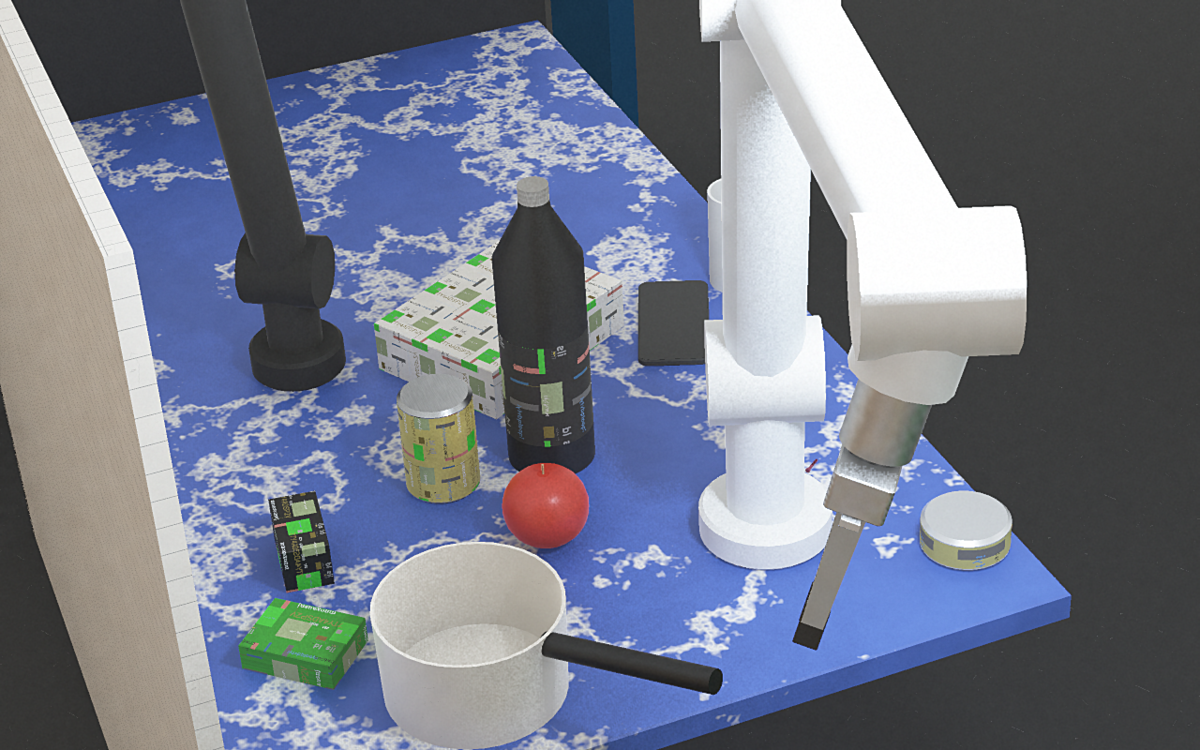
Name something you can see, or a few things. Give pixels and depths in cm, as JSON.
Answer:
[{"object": "box", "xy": [301, 541], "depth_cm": 220.6}, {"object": "phone", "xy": [672, 322], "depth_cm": 256.0}]

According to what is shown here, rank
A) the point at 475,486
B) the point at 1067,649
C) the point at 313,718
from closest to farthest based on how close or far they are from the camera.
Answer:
the point at 313,718
the point at 475,486
the point at 1067,649

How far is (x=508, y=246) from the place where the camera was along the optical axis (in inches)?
87.71

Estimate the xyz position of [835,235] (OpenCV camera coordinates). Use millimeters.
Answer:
(391, -231, 3922)

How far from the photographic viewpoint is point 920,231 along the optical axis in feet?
4.933

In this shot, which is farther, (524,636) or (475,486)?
(475,486)

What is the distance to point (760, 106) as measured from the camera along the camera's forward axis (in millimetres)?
1881

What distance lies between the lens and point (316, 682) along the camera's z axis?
2105 mm

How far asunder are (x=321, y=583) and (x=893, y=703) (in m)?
1.002

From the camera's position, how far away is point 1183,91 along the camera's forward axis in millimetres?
4285

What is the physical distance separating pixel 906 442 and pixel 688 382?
920 millimetres

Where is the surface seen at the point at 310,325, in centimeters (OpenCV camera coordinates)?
(-30.4, -5.2, 248.6)

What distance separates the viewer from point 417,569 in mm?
2109

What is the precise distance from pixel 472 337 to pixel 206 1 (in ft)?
1.561

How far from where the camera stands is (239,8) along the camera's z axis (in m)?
2.204

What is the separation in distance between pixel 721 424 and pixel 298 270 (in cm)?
52.4

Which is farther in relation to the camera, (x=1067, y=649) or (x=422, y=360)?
(x=1067, y=649)

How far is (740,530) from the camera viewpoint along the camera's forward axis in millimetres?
2210
